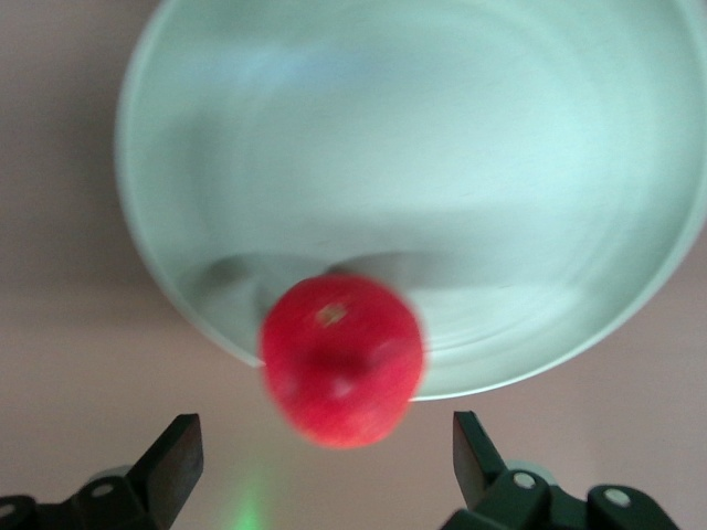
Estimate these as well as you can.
Operator: depth from camera for the bright red fruit
Robot: Roughly 6.5 inches.
Operator: depth from camera for the green plate
Robot: Roughly 7.1 inches.
Operator: Determine the physical width of the bright red fruit.
Robot: Around 2.7 inches, I'd say.
Operator: Work out how far the bright red fruit located at x=344, y=360 is from the green plate located at x=442, y=166.
Robot: I get 3.5 inches.
